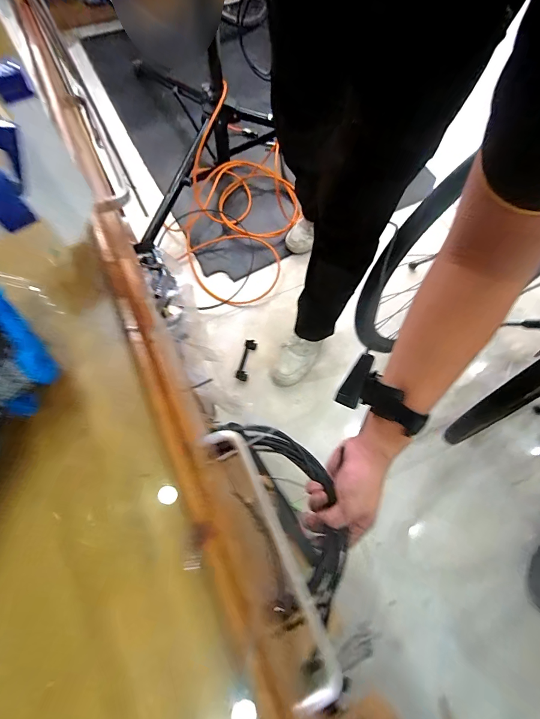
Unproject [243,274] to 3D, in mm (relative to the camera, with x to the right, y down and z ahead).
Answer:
(-88, -288, 1154)

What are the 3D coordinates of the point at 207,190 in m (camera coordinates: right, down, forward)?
(-0.216, -0.583, 1.181)

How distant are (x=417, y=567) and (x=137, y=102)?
81.02 inches

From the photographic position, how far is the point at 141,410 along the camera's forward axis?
0.199 meters

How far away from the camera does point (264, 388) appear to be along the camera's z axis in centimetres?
100.1

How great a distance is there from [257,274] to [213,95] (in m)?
0.599

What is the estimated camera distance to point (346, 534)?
40.6 centimetres

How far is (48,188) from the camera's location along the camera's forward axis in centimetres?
19.0

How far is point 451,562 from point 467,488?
0.201 meters

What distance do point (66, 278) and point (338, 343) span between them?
0.902 metres

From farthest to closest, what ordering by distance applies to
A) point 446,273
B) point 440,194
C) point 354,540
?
point 440,194 > point 354,540 > point 446,273

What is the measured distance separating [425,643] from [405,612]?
65 mm

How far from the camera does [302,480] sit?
0.538 meters

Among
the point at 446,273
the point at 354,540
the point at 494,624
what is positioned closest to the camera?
the point at 446,273

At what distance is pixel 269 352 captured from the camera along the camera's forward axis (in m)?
1.046

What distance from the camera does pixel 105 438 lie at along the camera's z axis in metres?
0.189

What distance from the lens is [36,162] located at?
179 mm

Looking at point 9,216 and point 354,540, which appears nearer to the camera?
point 9,216

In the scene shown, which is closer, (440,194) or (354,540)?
(354,540)

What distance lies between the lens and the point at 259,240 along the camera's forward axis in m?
1.199

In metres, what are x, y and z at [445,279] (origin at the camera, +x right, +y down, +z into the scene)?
(0.166, -0.076, 0.324)

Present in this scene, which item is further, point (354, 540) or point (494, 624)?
point (494, 624)

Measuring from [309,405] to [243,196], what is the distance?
2.691ft
